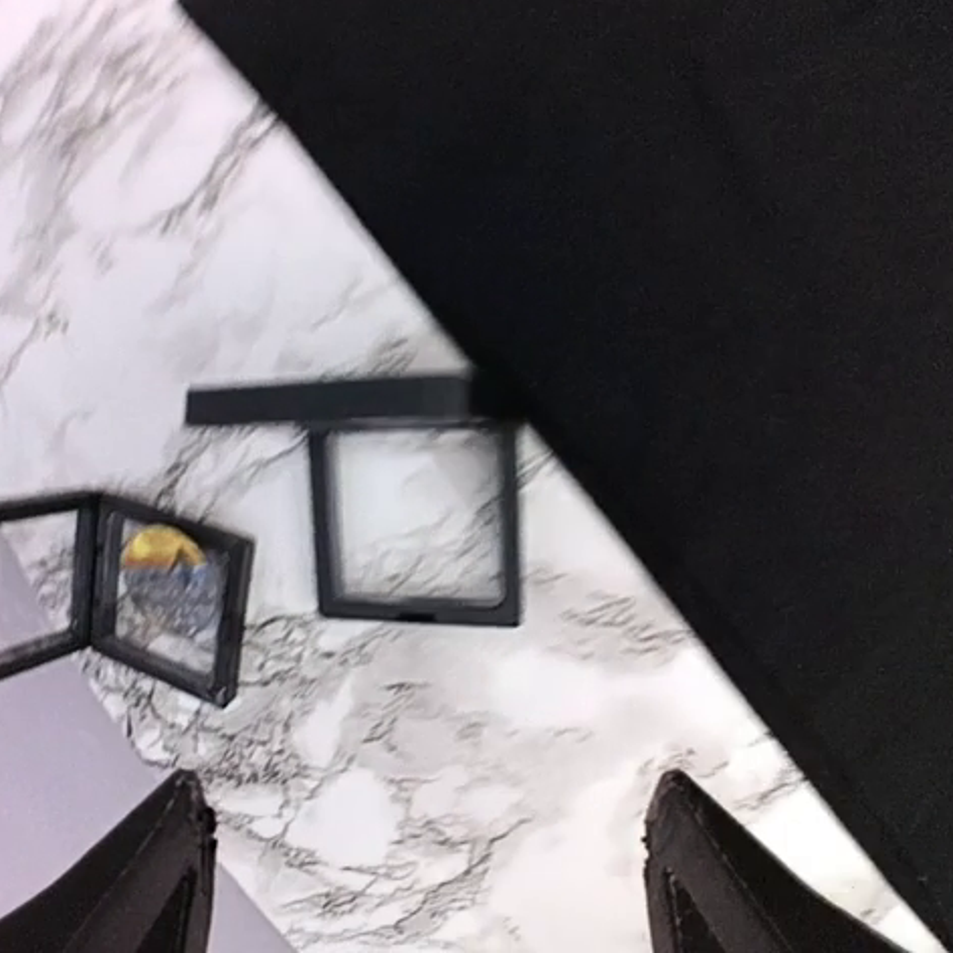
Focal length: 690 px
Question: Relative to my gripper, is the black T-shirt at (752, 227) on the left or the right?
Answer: From what I can see, right.

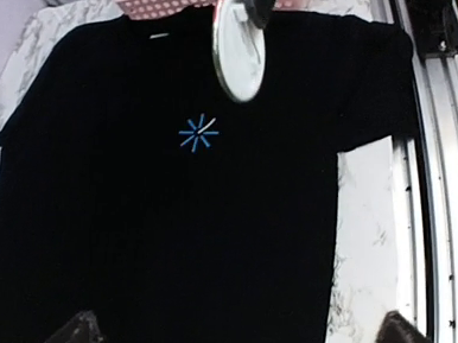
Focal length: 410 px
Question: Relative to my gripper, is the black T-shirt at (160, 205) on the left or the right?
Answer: From what I can see, left.

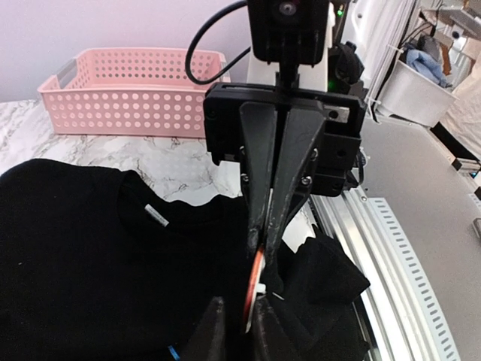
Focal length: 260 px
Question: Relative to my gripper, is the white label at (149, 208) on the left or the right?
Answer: From what I can see, left.

